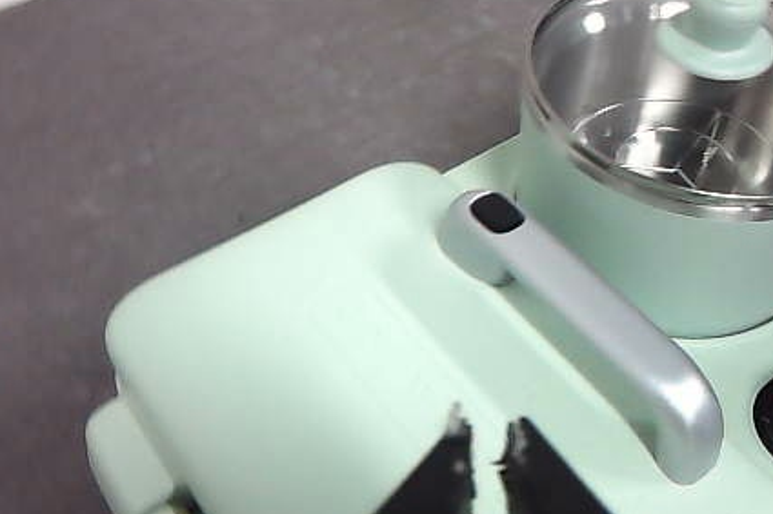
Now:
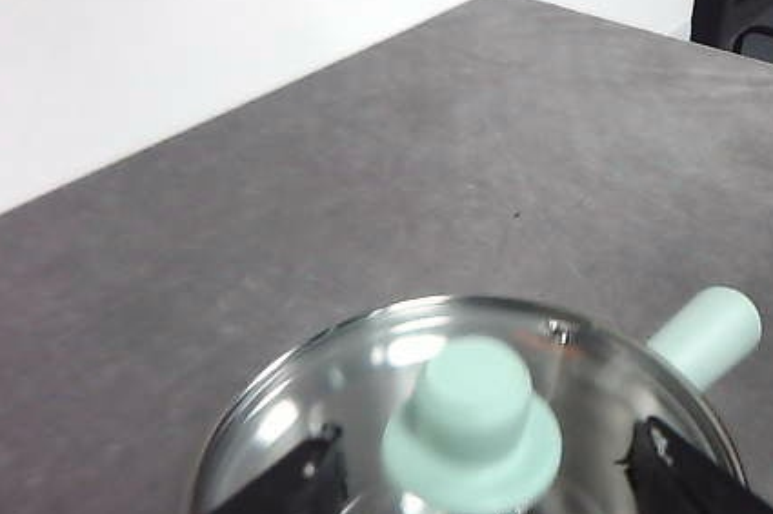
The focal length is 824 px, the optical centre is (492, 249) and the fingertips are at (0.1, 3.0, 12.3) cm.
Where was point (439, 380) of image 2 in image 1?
out of view
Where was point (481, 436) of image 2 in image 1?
[729, 21]
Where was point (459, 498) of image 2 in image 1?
[704, 66]
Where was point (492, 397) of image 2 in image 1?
out of view
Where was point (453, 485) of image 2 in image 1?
[702, 58]
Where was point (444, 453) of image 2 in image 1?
[698, 39]
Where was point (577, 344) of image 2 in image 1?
out of view
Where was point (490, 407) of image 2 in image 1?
[738, 5]
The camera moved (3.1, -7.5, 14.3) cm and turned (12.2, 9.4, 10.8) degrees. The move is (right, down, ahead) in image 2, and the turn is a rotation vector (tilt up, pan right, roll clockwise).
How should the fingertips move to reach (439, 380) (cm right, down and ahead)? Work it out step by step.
Same point in image 1: out of view, so can't triangulate
Depth ≈ 22.0 cm
Right of the camera = (x - centre x) · depth / focal length = (439 - 492) · 22.0 / 824 = -1.4 cm
Down from the camera = (y - centre y) · depth / focal length = (380 - 249) · 22.0 / 824 = 3.5 cm
Offset = (right, down, depth) - fingertips = (-1.4, 3.5, 22.0) - (0.1, 3.0, 12.3) = (-1.5, 0.5, 9.7) cm
Would closing now pinch that exact spot? no
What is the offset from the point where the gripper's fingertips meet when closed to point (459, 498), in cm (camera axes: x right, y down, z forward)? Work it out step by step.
Same point in image 1: (704, 66)
Lens distortion: small
With the camera's turn undone = (704, 66) rotated by (-12.2, -9.4, -10.8) degrees = (541, 224)
Disparity in y = 224 - 498 = -274 px
Pixels from centre = 224 - 249 = -25 px
Depth = (focal length · move down - pixels from centre · move ahead) / disparity = (824 · (-7.5) - (-25) · 14.3) / (-274) = (-6180 - (-357.5)) / (-274) = -5822.5 / (-274) = 21.2 cm
Right of the camera = (x - centre x) · depth / focal length = (459 - 492) · 21.2 / 824 = -0.8 cm
Down from the camera = (y - centre y) · depth / focal length = (498 - 249) · 21.2 / 824 = 6.4 cm
Offset = (right, down, depth) - fingertips = (-0.8, 6.4, 21.2) - (0.1, 3.0, 12.3) = (-0.9, 3.4, 8.9) cm
Would closing now pinch that exact spot? no
